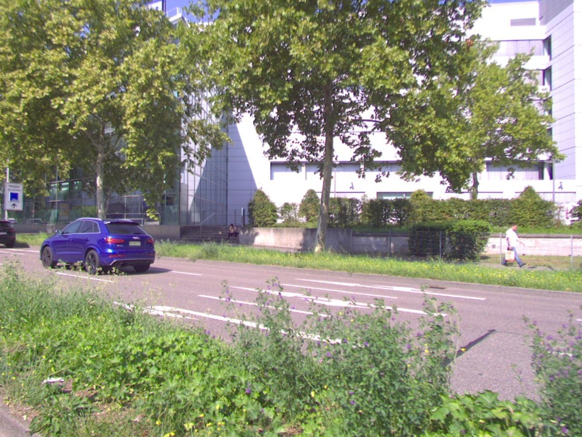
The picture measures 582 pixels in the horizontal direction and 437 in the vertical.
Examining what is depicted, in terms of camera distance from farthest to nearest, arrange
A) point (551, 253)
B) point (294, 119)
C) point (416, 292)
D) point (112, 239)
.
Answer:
1. point (551, 253)
2. point (294, 119)
3. point (112, 239)
4. point (416, 292)

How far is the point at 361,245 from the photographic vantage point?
2630 cm

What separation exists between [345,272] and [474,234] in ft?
34.8

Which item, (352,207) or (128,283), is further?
(352,207)

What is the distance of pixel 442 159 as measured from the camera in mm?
16753

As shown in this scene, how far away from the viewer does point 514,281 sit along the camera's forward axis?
11500 millimetres

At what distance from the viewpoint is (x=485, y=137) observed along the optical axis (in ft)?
48.2

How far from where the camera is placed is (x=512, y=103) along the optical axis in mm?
30960

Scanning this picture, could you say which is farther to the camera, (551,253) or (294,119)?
(551,253)

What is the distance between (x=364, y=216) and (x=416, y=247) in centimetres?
447

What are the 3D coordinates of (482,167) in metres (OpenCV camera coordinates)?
(6.75, -1.76, 16.87)

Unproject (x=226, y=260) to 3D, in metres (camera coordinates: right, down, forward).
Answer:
(-2.46, 1.53, 17.26)

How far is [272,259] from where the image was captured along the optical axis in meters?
16.1

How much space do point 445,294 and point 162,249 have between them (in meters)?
7.03

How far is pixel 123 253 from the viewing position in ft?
37.5

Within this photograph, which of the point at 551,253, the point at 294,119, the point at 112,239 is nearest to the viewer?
the point at 112,239

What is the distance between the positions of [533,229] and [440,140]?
15465 mm

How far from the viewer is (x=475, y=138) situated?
14.8 meters

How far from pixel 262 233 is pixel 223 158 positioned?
102 feet

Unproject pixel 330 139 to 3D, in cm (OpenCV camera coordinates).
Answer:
(167, -336, 2018)

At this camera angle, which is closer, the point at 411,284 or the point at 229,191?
the point at 411,284

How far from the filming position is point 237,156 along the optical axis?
5886 cm

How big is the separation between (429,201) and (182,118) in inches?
607
